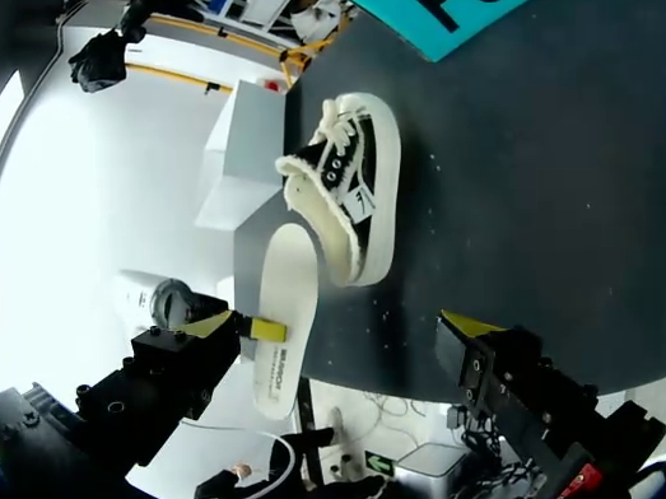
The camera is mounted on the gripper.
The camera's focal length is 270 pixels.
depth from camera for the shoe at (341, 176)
28.8 centimeters
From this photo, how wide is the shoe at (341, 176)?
13.8 centimeters
